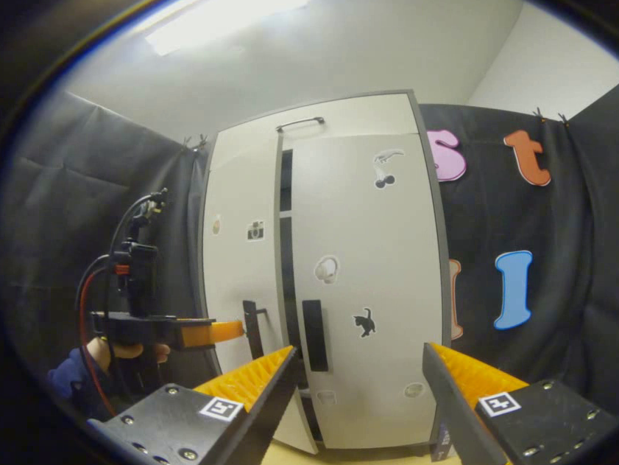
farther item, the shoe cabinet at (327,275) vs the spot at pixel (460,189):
the spot at pixel (460,189)
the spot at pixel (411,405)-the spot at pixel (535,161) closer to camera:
the spot at pixel (411,405)
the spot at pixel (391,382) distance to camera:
33 centimetres
